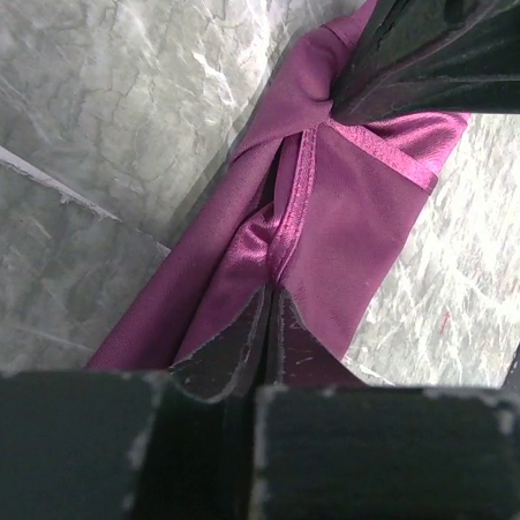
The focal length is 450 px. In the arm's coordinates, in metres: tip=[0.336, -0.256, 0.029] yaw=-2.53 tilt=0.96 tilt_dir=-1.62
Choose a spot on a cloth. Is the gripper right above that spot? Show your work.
Cloth: pixel (318, 202)
Where the gripper would land: (245, 288)
Gap right in the image ≈ 0.025 m
Gap up in the image ≈ 0.031 m
Image right, in the arm's axes = (cos(yaw), sin(yaw)) = (cos(-2.53), sin(-2.53)) = (-0.819, -0.574)
Image up, in the arm's axes = (-sin(yaw), cos(yaw)) = (0.574, -0.819)
Move = gap right · image right + gap up · image up = 0.025 · (-0.819, -0.574) + 0.031 · (0.574, -0.819) = (-0.003, -0.040) m
Target = tip + move = (0.336, -0.256) + (-0.003, -0.040) = (0.333, -0.296) m
Distance to move = √((-0.003)² + (-0.040)²) = 0.040 m
Lined up (within 0.02 m)? 0.040 ≥ 0.02, so no
